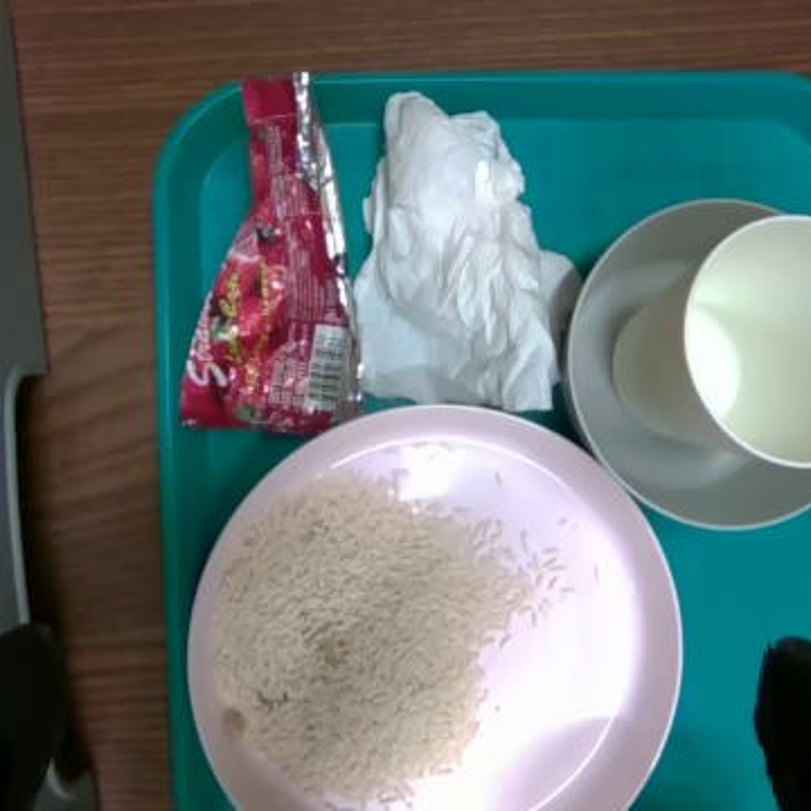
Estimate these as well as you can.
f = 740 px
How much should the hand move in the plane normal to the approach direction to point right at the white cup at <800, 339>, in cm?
To line the gripper up with the white cup at <800, 339> in its own frame, it should move 13.8 cm to the right and 2.0 cm down.
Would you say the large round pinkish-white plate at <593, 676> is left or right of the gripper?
Confirmed: right.
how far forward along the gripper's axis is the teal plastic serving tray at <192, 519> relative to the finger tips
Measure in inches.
About 6.4 in, forward only.
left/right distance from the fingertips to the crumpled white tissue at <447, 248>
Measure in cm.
Something like 1.3 cm to the right.
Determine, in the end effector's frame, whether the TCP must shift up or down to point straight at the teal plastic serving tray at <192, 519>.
In gripper coordinates, pointing straight at the teal plastic serving tray at <192, 519> requires the gripper to move down.
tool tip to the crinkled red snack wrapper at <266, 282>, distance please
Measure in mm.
It's 217 mm.
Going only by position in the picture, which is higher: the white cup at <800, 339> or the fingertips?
The white cup at <800, 339> is higher in the picture.
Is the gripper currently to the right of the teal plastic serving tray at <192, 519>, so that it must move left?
yes
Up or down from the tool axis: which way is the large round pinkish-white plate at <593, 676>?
In the gripper frame, the vertical direction toward the large round pinkish-white plate at <593, 676> is down.
